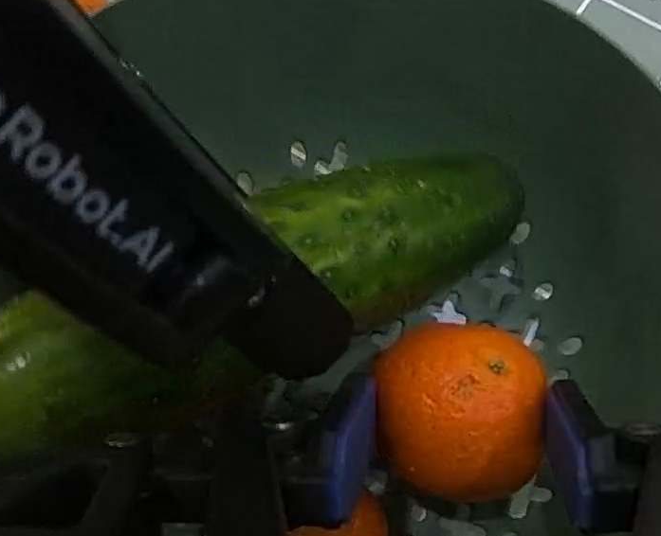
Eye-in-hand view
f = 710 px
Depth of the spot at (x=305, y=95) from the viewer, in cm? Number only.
22.4
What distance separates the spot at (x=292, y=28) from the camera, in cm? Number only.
20.5
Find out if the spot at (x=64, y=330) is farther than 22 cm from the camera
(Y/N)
N.
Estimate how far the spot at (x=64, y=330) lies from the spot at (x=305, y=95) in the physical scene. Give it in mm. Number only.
127
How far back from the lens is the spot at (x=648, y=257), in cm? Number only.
17.5
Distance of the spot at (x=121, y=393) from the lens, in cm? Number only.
12.8
